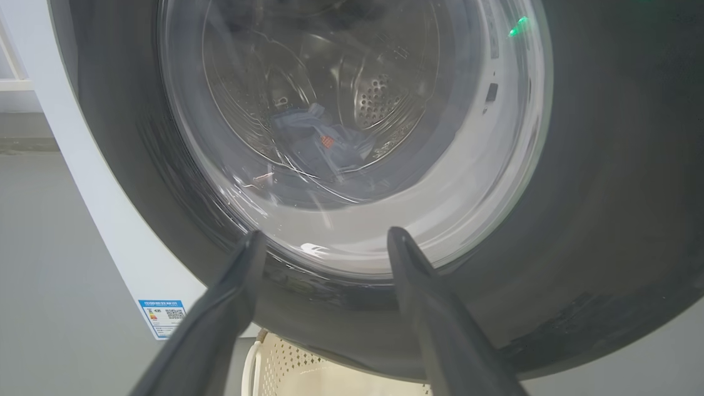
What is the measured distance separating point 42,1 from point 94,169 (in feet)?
0.541

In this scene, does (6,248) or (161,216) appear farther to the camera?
(6,248)

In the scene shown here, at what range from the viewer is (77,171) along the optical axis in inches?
12.30

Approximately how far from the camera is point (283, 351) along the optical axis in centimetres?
48.6

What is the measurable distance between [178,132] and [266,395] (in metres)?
0.373

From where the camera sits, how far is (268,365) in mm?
449

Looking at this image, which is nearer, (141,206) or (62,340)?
(141,206)

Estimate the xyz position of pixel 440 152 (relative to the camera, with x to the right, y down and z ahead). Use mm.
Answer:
(109, -56, 385)

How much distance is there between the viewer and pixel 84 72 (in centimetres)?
22.6

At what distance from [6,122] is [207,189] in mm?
1106

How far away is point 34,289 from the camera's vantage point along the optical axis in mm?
572

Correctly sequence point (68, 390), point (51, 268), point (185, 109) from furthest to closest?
point (51, 268)
point (68, 390)
point (185, 109)

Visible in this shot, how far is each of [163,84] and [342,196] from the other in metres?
0.241

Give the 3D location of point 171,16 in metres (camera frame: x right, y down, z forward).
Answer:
(-0.158, -0.159, 0.248)

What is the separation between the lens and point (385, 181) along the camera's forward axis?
40.6cm

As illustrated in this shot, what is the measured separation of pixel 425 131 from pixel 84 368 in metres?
0.657

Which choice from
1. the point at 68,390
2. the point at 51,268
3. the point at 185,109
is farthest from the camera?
the point at 51,268

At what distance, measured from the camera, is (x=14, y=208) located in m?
0.720

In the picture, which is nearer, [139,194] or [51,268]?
[139,194]

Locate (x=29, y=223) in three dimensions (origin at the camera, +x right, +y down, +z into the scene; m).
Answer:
(-0.794, 0.066, 0.689)

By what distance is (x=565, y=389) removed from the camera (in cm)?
52.7

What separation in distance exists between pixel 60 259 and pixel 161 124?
61.0cm

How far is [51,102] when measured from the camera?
267mm
